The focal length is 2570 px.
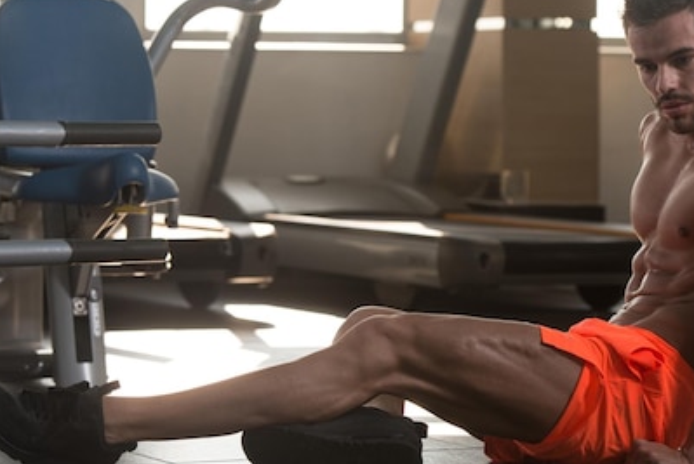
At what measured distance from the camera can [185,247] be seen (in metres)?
8.53

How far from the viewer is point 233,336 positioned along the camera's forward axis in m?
8.03

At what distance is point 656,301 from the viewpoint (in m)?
4.36

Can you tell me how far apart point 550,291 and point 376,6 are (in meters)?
2.38

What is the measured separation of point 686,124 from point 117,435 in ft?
3.52

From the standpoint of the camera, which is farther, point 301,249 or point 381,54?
point 381,54

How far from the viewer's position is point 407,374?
13.0 ft

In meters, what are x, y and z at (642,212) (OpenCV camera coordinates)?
(0.52, -0.03, 4.47)

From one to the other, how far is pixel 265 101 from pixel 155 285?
1.49m

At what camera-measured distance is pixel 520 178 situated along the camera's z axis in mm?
11740

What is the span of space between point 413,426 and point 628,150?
887 centimetres

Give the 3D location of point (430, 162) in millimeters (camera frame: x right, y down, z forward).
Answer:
(367, -306, 11305)

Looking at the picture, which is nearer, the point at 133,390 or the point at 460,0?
the point at 133,390

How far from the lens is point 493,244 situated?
890 centimetres

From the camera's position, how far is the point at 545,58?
1179 centimetres

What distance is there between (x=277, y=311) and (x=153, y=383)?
318cm

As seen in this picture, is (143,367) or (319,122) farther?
(319,122)

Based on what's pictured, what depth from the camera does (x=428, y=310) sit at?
943cm

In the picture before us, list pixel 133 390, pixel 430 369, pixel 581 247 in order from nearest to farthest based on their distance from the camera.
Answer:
pixel 430 369 → pixel 133 390 → pixel 581 247

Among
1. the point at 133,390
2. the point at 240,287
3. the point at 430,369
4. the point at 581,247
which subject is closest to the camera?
the point at 430,369

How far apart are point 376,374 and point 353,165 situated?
851 cm

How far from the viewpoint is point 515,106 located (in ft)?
38.5

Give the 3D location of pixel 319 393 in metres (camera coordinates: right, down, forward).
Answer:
(-0.04, 0.24, 3.88)
